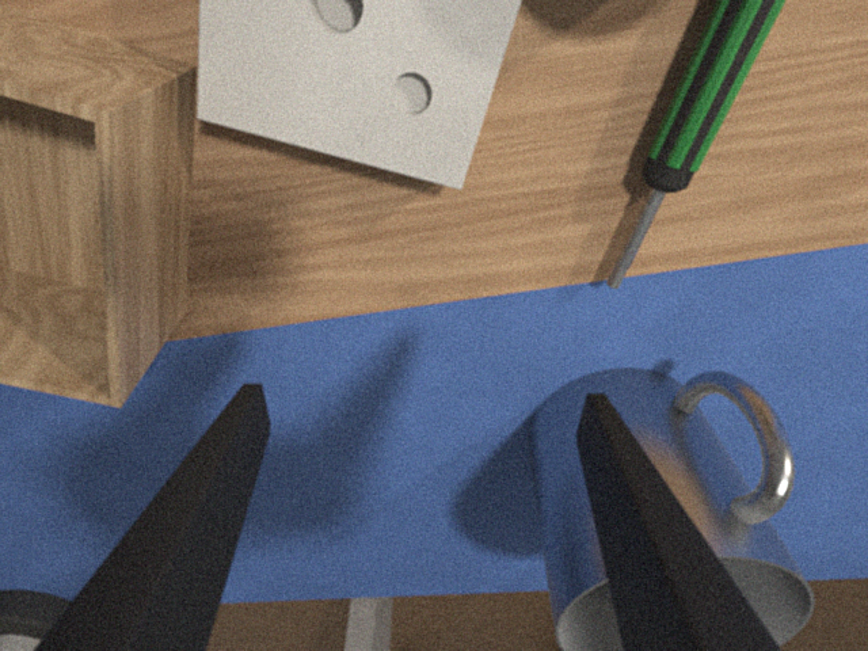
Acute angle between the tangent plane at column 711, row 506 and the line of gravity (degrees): 1
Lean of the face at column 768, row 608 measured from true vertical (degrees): 1
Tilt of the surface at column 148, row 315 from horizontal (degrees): 90
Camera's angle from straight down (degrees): 36
